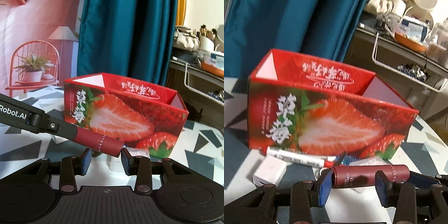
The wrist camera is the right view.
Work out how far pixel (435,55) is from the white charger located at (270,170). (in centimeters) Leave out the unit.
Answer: 76.0
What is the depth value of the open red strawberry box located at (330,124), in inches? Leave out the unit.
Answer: 11.3
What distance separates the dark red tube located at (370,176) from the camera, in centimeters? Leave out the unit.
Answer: 15.0
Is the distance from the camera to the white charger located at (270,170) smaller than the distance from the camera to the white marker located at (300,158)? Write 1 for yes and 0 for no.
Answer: 1
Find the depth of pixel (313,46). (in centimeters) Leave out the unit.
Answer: 53.9
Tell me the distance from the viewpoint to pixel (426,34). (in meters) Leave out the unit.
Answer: 0.871
